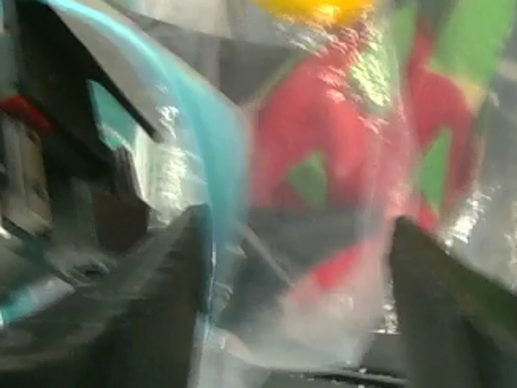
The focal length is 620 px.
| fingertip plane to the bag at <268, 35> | 10.3 centimetres |
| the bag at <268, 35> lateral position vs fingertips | 1.0 centimetres to the left |
